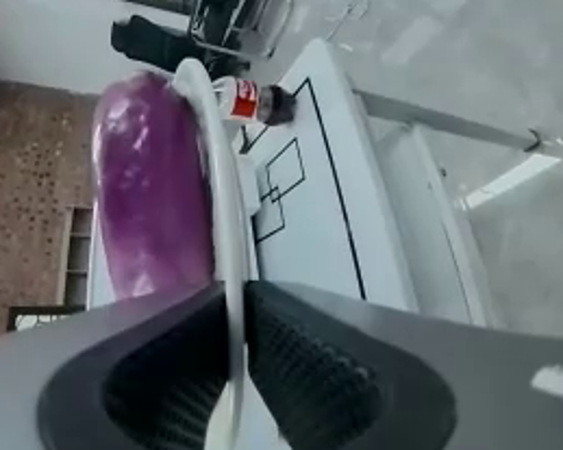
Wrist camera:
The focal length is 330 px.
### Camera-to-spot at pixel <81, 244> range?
about 244.9cm

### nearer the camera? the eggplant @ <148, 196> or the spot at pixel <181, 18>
the eggplant @ <148, 196>

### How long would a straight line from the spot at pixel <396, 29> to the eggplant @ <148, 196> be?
about 138.6cm

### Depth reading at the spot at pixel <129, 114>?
about 11.4cm

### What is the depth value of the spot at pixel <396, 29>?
about 114.5cm

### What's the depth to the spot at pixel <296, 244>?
about 42.8cm

